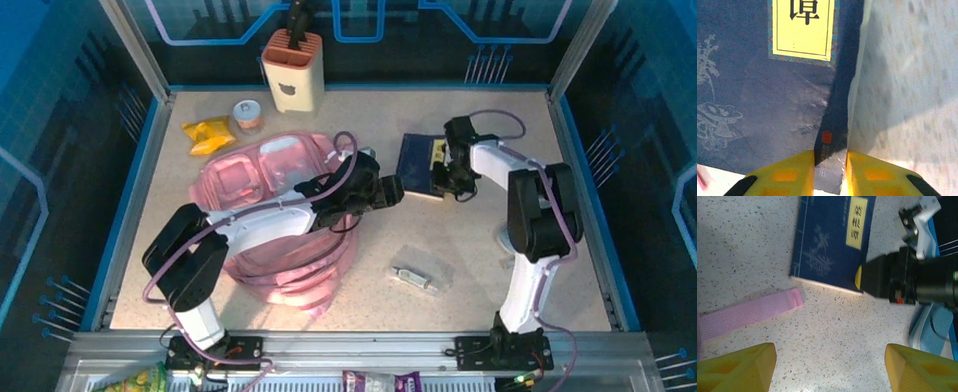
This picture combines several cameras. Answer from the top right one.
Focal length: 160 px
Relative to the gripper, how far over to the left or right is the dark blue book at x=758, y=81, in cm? 4.0 centimetres left
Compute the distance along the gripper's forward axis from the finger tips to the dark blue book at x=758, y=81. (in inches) 0.6 inches
